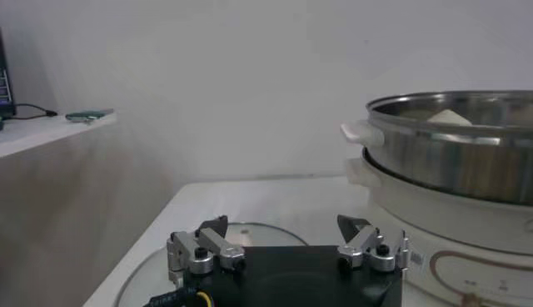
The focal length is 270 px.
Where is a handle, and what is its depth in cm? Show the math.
Pixel: (361, 133)
Edge pixels: (342, 133), (382, 133)
Span in pixels = 382 - 342 = 40 px
Physical span ≈ 5.1 cm
Depth = focal length × physical span / span in pixels = 270 × 5.1 / 40 = 34.4 cm
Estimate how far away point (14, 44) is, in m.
0.668
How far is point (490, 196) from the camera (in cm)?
25.4
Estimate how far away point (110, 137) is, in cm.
72.6
